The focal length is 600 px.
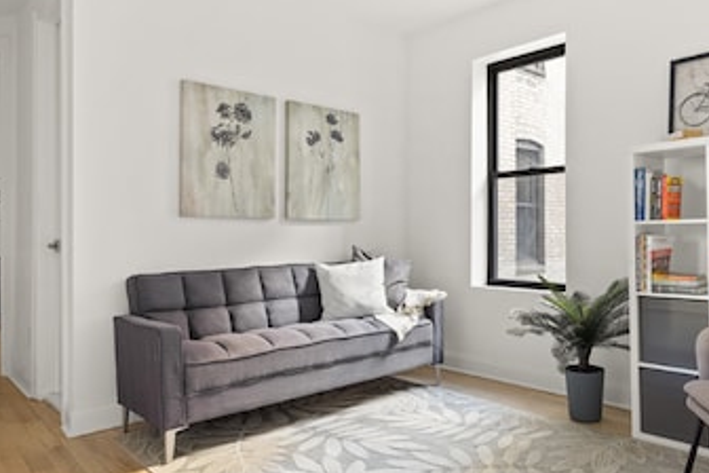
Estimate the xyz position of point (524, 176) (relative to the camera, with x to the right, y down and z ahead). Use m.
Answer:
(1.25, -0.44, 4.26)

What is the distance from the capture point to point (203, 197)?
12.5 feet

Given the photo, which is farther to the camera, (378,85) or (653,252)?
(378,85)

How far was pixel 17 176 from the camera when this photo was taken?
455 centimetres

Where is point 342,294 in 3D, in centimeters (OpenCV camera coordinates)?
(-5, 37, 388)

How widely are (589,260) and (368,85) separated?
2.22 m

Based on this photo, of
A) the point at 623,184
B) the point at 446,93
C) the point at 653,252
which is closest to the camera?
the point at 653,252

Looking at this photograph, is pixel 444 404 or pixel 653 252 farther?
pixel 444 404

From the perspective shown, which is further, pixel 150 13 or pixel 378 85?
pixel 378 85

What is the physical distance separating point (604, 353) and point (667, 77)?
1681mm

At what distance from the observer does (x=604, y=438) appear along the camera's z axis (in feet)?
9.53

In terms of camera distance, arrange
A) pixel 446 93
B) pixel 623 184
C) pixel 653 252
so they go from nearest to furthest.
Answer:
pixel 653 252 → pixel 623 184 → pixel 446 93

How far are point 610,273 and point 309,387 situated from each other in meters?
1.90

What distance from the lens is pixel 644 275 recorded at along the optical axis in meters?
2.88

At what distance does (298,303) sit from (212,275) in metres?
0.58

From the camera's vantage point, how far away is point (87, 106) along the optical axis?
3.39 metres

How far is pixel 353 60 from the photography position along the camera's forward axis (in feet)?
15.3

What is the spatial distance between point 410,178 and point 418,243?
0.55 m

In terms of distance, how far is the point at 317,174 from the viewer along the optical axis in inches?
172

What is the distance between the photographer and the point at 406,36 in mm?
5005

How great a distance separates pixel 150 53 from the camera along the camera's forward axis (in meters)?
3.63

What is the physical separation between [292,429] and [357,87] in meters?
2.62

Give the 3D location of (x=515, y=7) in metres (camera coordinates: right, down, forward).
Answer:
(1.15, -1.62, 4.12)
